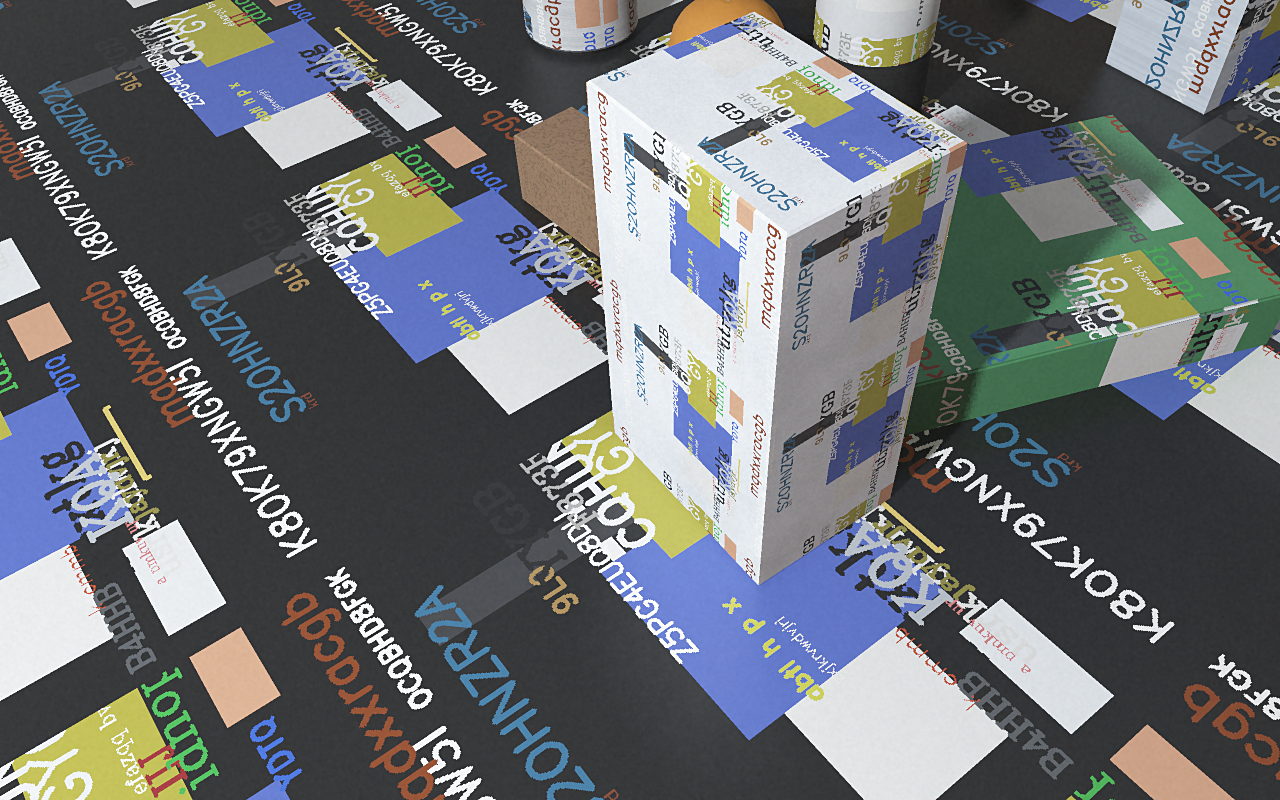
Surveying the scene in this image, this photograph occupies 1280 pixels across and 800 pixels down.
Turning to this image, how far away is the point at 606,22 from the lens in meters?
0.622

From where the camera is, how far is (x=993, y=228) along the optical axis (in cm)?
47.6

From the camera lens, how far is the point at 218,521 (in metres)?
0.423

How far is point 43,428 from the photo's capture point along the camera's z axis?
458 mm

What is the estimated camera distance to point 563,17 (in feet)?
2.021

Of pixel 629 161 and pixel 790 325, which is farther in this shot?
pixel 629 161

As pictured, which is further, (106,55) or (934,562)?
(106,55)

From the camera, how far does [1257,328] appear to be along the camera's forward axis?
1.493 ft

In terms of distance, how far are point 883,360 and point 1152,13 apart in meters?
0.349

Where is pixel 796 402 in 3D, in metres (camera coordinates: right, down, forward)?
(0.047, 0.001, 0.331)

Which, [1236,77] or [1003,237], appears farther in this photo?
[1236,77]

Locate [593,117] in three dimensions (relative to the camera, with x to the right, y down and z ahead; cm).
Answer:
(-1.4, -8.5, 33.3)

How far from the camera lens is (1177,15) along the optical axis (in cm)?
56.3

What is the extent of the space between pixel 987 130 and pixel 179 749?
1.530ft

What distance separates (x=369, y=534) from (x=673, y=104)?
7.91 inches

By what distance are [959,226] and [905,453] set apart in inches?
4.36

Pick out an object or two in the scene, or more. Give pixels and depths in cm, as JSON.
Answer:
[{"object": "box", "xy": [766, 279], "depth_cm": 29.4}]

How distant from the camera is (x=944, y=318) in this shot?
44.1 cm
